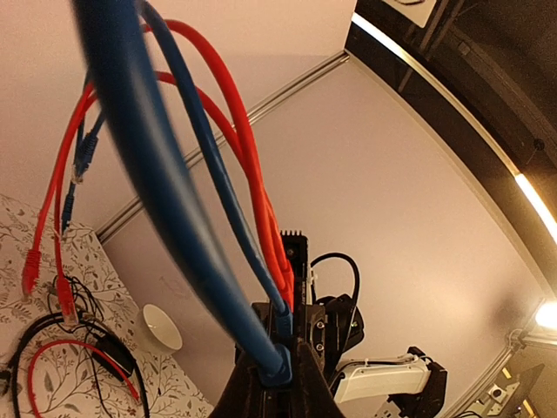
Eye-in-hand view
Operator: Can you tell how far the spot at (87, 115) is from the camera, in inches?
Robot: 17.4 inches
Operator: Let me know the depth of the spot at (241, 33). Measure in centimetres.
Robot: 54.0 centimetres
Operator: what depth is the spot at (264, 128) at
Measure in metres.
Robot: 0.840 metres
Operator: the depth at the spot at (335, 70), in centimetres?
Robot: 88.7 centimetres
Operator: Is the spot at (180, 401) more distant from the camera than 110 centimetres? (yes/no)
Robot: No
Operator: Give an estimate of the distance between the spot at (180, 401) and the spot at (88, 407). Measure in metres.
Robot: 0.255 metres
